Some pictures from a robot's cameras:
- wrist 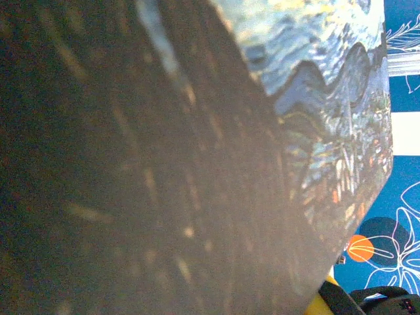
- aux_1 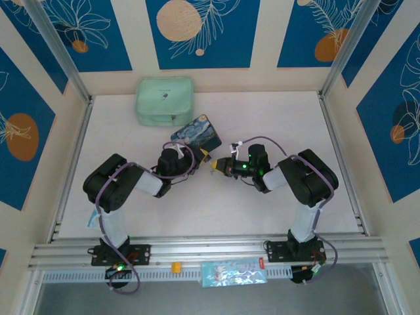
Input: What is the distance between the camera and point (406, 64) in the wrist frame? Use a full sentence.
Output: The image puts point (406, 64) in the wrist frame at a depth of 643 mm.
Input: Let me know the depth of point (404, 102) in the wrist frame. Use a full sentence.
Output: By my estimate, point (404, 102) in the wrist frame is 649 mm from the camera.
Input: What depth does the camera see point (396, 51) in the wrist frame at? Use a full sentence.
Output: The depth of point (396, 51) in the wrist frame is 630 mm.
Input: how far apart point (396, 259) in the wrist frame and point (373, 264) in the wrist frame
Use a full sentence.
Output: A string stretched from point (396, 259) in the wrist frame to point (373, 264) in the wrist frame would measure 48 mm.
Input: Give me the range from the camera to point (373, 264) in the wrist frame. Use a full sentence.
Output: From where the picture was taken, point (373, 264) in the wrist frame is about 595 mm away.
